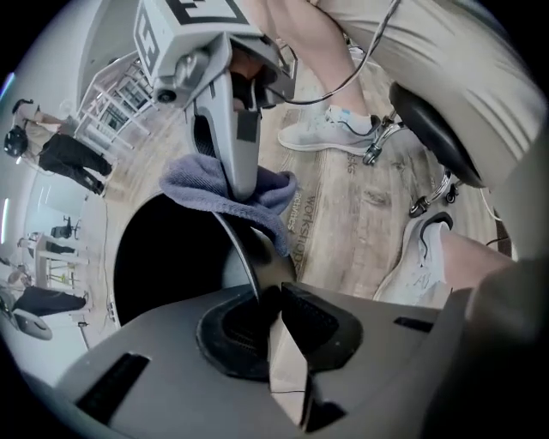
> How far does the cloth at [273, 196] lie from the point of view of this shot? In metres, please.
The depth is 0.14 m.
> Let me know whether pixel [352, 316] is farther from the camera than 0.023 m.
yes
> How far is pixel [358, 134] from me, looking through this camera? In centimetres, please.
It's roughly 28 cm from the lens.
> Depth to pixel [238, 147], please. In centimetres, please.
Its depth is about 9 cm.
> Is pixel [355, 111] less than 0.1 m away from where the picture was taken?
no
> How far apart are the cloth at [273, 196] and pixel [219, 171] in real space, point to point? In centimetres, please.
Just about 7 cm.
